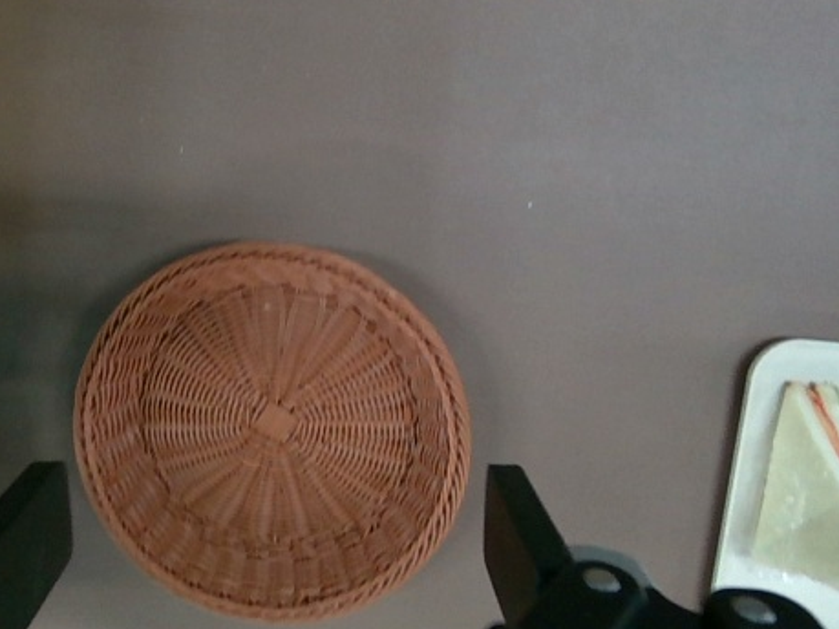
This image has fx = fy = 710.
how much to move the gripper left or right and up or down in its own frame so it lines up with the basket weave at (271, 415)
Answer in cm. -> 3.6 centimeters to the left, 14.4 centimeters down
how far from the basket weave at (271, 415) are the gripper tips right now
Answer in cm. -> 40.3 centimeters
